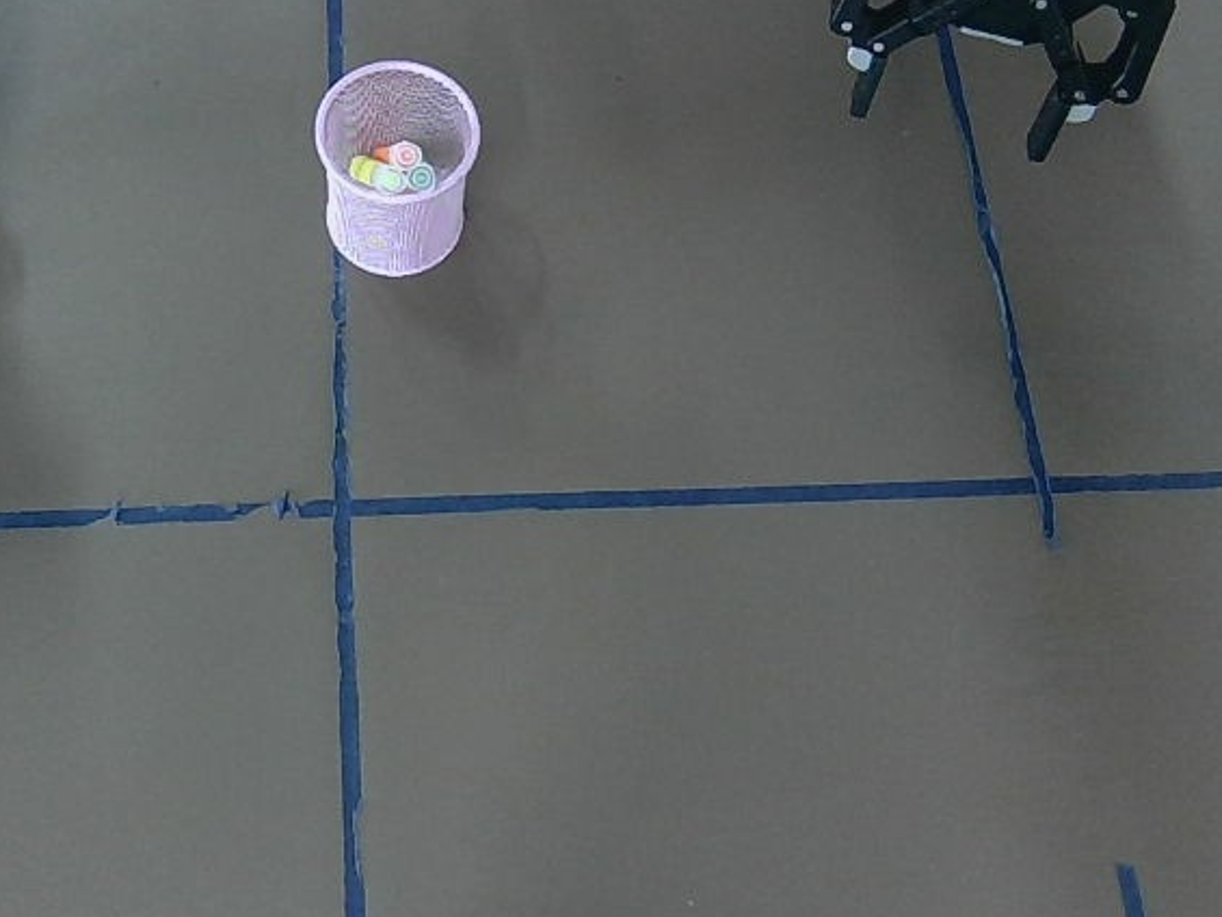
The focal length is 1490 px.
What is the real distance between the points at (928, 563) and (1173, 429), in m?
0.178
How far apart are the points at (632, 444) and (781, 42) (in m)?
0.301
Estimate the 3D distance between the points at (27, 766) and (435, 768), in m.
0.212
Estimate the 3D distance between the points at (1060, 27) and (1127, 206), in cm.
28.2
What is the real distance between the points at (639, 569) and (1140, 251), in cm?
38.4
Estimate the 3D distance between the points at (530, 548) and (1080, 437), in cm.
33.2
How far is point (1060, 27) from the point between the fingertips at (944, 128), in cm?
8.4
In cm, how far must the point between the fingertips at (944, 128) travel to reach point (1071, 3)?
9.3
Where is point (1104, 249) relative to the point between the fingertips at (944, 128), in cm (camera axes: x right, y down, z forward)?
15.1, 5.4, 15.7
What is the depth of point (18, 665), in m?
0.788
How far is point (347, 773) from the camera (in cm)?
77.7
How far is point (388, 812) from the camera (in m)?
0.770
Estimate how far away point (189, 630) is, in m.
0.805
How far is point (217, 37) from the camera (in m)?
0.963
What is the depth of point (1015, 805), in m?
0.782
